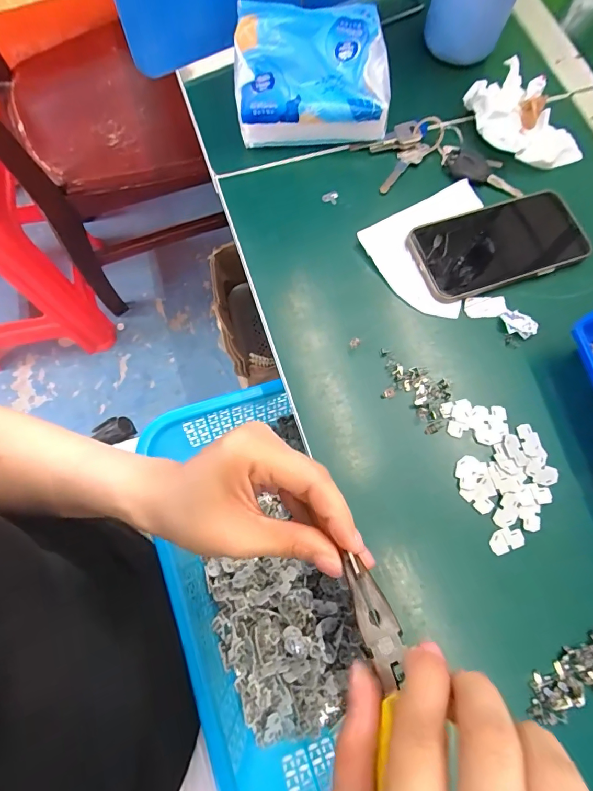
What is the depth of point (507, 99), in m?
0.387
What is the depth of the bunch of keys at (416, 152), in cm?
40.5
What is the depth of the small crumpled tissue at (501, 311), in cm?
36.6
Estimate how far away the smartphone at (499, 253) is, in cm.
38.1
